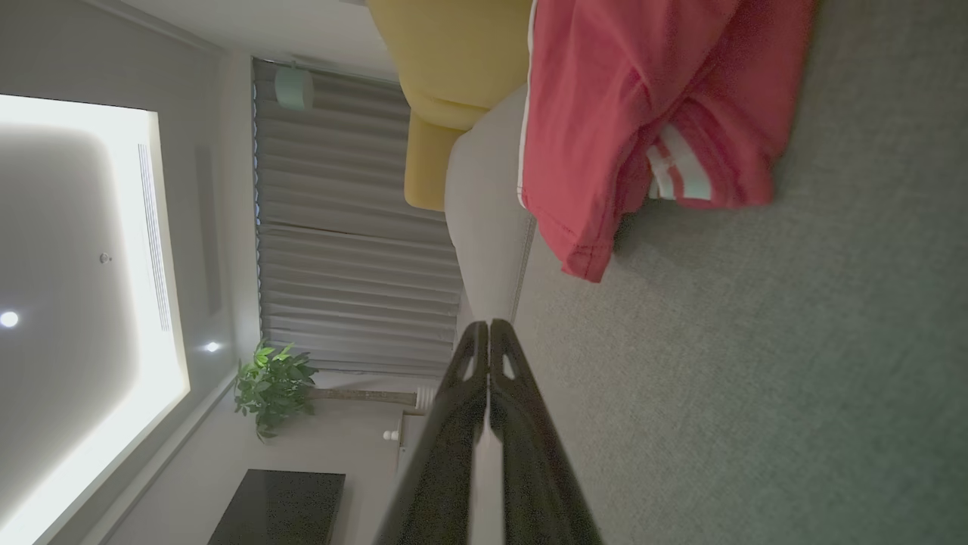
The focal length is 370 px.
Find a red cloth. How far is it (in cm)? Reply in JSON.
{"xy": [643, 63], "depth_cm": 12.7}
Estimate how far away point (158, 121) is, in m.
2.464
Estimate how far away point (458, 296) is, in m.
3.953
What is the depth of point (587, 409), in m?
0.230
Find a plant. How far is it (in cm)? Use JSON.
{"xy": [274, 383], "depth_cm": 327.9}
